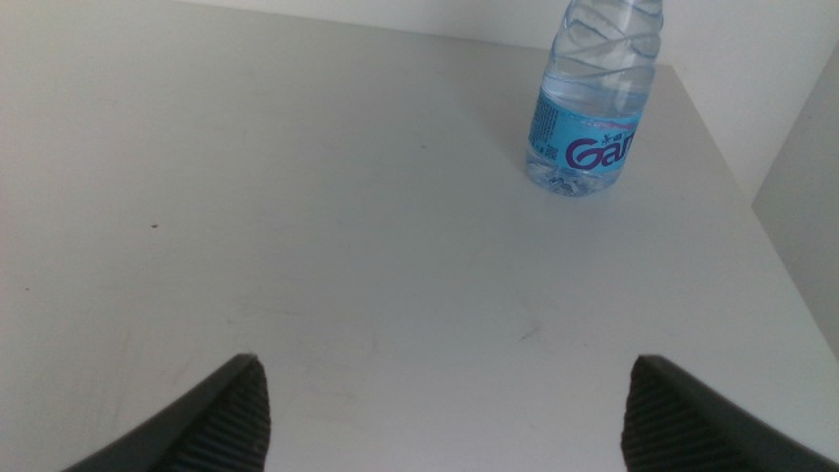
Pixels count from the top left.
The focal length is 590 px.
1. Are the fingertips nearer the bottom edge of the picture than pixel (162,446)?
No.
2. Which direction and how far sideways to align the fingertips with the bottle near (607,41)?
The arm's lateral step to align the jaws with the bottle near (607,41) is 101 mm right.
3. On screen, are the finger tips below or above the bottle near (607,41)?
In the shot, the finger tips are below the bottle near (607,41).
